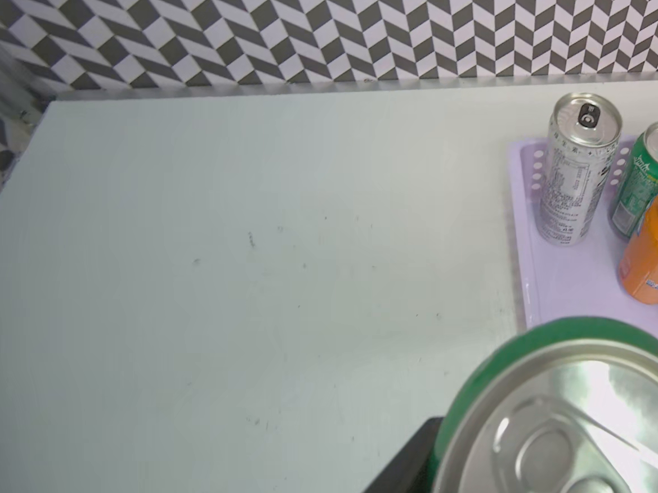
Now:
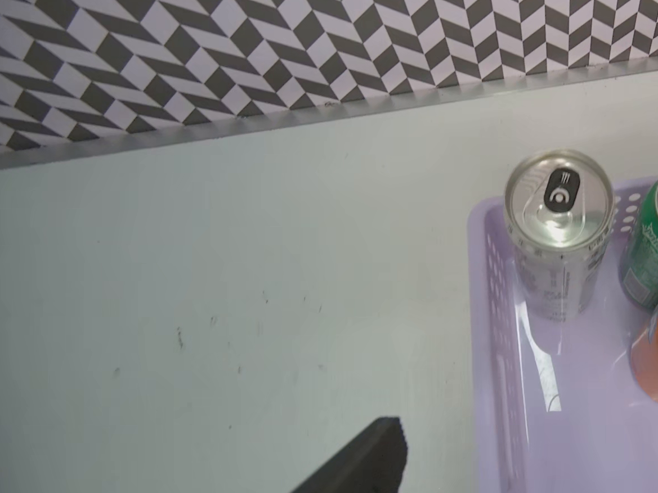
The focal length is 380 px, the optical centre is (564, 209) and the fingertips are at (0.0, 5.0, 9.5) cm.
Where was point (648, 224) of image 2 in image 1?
[638, 156]
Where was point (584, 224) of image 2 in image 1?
[603, 137]
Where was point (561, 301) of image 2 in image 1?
[576, 210]
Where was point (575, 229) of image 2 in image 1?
[598, 138]
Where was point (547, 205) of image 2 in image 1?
[580, 122]
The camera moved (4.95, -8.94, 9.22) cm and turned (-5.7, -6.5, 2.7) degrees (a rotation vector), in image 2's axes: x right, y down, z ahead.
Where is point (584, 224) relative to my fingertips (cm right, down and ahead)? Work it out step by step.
Same point in image 1: (603, 137)
Lens distortion: small
Corrected for the turn = (603, 137) rotated by (5.7, 6.5, -2.7) degrees = (644, 92)
Shift in y = 92 - 224 = -132 px
Pixels from centre = 92 - 209 = -117 px
Depth = (focal length · move down - pixels from centre · move ahead) / shift = (380 · (-8.94) - (-117) · 9.22) / (-132) = (-3397.2 - (-1078.74)) / (-132) = -2318.46 / (-132) = 17.6 cm
Right of the camera = (x - centre x) · depth / focal length = (584 - 564) · 17.6 / 380 = 0.9 cm
Down from the camera = (y - centre y) · depth / focal length = (224 - 209) · 17.6 / 380 = 0.7 cm
Offset = (right, down, depth) - fingertips = (0.9, 0.7, 17.6) - (0.0, 5.0, 9.5) = (0.9, -4.3, 8.1) cm
Is that point where the fingertips would close? no
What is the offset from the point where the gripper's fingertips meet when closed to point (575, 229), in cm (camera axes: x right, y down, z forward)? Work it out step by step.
Same point in image 1: (598, 138)
Lens distortion: small
Corrected for the turn = (598, 138) rotated by (5.7, 6.5, -2.7) degrees = (639, 94)
Shift in y = 94 - 229 = -135 px
Pixels from centre = 94 - 209 = -115 px
Depth = (focal length · move down - pixels from centre · move ahead) / shift = (380 · (-8.94) - (-115) · 9.22) / (-135) = (-3397.2 - (-1060.3)) / (-135) = -2336.9 / (-135) = 17.3 cm
Right of the camera = (x - centre x) · depth / focal length = (575 - 564) · 17.3 / 380 = 0.5 cm
Down from the camera = (y - centre y) · depth / focal length = (229 - 209) · 17.3 / 380 = 0.9 cm
Offset = (right, down, depth) - fingertips = (0.5, 0.9, 17.3) - (0.0, 5.0, 9.5) = (0.5, -4.1, 7.8) cm
Is that point where the fingertips would close? no
